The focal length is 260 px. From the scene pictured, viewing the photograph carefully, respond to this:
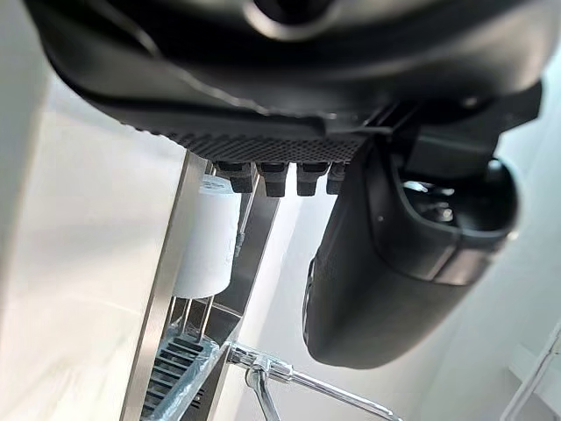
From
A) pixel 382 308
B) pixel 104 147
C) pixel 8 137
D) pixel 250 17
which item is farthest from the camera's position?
pixel 104 147

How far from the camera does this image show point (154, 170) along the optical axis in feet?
0.60

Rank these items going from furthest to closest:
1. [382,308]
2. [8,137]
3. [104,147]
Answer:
[104,147] > [8,137] > [382,308]

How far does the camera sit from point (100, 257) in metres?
0.16

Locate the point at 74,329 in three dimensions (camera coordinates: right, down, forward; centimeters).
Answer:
(-13.2, 6.4, 15.8)

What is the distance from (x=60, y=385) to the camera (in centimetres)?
15.9

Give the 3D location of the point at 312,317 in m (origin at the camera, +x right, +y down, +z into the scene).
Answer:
(0.007, 0.032, 0.089)

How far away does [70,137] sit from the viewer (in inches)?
4.85

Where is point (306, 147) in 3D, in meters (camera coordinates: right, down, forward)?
(0.004, -0.021, 0.073)

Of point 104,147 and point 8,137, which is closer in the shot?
point 8,137

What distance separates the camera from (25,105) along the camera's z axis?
102 mm

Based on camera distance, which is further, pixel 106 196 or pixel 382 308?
pixel 106 196

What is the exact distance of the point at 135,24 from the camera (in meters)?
0.04

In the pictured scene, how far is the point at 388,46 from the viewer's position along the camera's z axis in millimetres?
37

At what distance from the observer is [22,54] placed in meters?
0.10

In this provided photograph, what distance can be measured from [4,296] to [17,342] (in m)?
0.03

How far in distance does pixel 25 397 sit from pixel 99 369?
0.176 feet

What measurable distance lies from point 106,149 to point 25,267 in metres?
0.07

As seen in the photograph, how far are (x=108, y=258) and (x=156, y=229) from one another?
0.139ft

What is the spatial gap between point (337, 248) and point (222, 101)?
41mm

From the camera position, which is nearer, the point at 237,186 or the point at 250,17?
the point at 250,17

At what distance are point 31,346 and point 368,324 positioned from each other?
0.17 metres

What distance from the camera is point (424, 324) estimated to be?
62 mm
